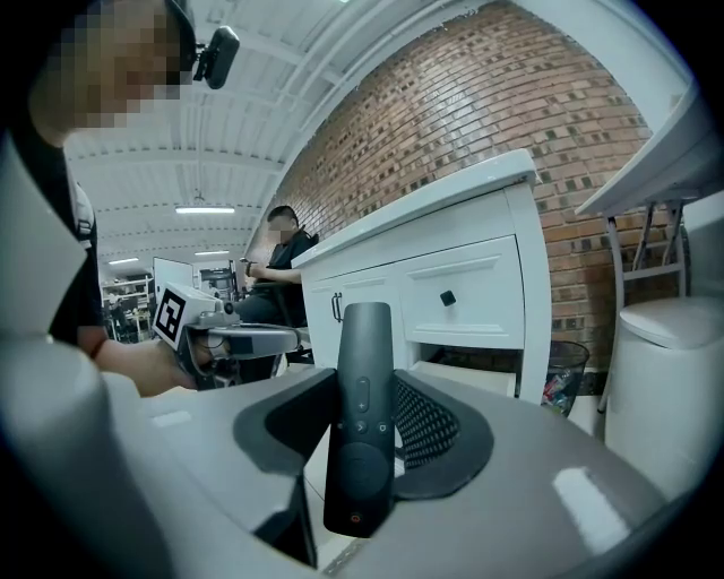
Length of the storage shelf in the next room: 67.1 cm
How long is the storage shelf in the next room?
67.1 cm
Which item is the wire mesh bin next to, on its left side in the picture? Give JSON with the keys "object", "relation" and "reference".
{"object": "wire mesh bin", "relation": "next to", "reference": "white cabinet"}
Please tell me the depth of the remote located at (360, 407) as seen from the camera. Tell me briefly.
About 0.09 metres from the camera.
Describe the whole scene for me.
A gripper holds a dark remote control in front of a white cabinet with a drawer partly open, in a large room with a brick wall. A person wearing head-mounted gear is close by on the left, and another person in dark clothes sits further back. On the right are a mesh bin, a white lidded bin and a raised table or board with metal legs.
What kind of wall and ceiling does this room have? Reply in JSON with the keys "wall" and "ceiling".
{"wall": "brick", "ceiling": "white, with beams"}
